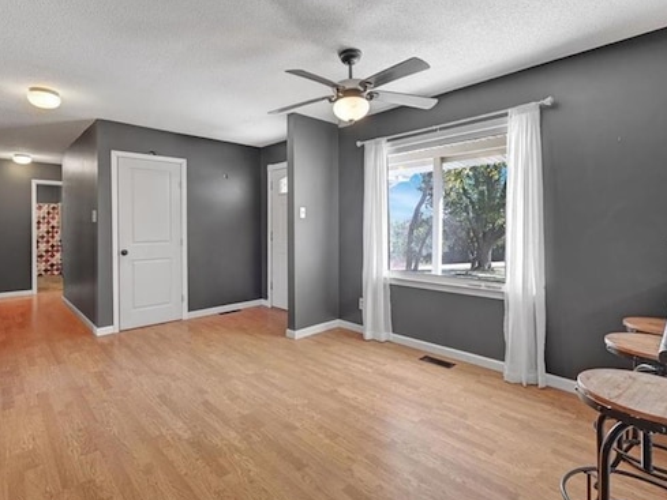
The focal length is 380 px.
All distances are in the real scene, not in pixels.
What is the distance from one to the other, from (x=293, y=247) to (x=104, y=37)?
265cm

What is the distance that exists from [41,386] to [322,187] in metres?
3.41

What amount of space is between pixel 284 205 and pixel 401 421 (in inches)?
150

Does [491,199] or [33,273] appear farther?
[33,273]

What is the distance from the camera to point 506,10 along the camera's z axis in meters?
2.35

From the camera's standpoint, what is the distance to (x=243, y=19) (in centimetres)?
228

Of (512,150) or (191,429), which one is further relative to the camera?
(512,150)

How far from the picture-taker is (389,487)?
1.95 meters

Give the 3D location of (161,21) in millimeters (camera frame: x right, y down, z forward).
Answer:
(-1085, -1442, 2249)

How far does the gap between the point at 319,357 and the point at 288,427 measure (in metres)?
1.32

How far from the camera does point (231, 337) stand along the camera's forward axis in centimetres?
437

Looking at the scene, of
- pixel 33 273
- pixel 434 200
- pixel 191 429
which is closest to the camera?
pixel 191 429

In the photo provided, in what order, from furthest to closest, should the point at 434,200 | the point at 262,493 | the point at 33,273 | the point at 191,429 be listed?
1. the point at 33,273
2. the point at 434,200
3. the point at 191,429
4. the point at 262,493

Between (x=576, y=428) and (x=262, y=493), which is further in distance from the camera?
(x=576, y=428)

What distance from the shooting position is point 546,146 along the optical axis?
320cm

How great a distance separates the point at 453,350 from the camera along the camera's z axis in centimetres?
385

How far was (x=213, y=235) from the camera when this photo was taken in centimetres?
550

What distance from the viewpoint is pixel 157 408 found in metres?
2.64

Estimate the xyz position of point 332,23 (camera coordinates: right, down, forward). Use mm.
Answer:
(-17, -1441, 2374)

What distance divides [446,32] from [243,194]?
4.02 m

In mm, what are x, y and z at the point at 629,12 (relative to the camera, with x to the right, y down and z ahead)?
(1794, -1456, 2451)

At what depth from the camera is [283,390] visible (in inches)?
118

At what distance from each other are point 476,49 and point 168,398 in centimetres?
348
